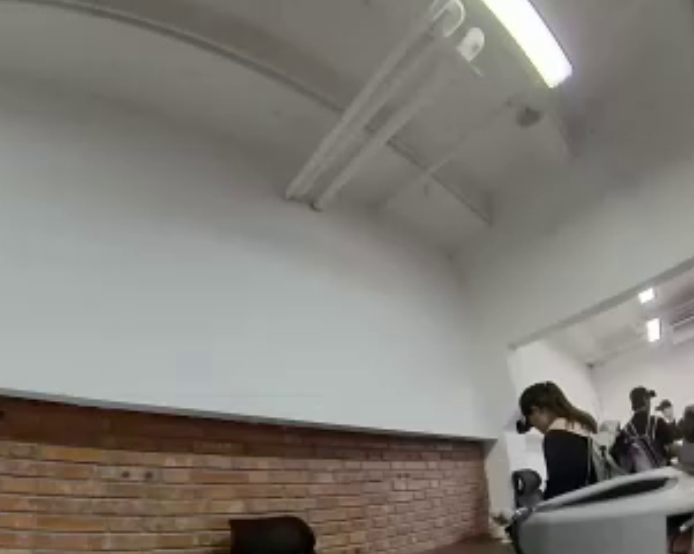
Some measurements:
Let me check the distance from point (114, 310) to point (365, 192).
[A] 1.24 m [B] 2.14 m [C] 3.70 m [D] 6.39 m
B

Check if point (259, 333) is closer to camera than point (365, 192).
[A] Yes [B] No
A

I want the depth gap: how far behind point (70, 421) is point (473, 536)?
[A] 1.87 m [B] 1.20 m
B

